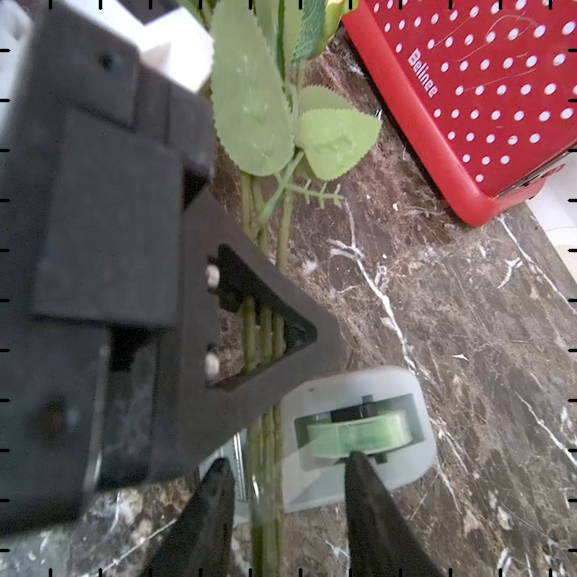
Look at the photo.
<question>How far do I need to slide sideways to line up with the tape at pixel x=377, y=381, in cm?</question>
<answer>Looks like 4.6 centimeters right.</answer>
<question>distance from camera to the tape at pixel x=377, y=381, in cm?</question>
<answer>About 16.9 centimeters.</answer>
